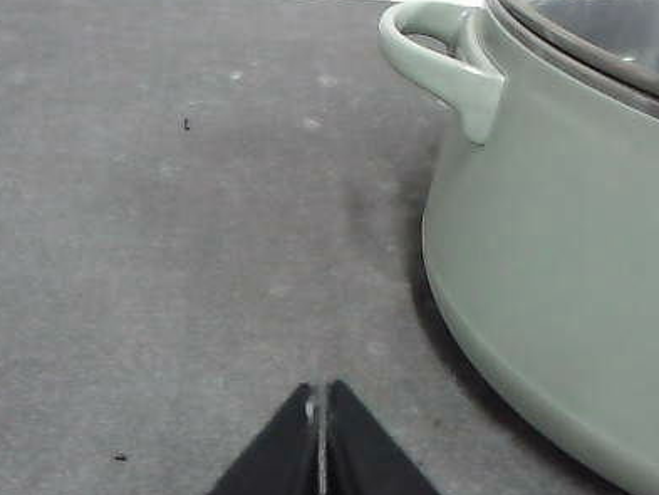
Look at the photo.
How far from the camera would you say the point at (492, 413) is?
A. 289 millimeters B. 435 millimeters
A.
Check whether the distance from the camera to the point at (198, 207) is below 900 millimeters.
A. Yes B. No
A.
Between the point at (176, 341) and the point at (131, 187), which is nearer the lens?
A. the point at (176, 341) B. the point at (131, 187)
A.
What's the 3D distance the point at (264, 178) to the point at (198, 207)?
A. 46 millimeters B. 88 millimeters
A.
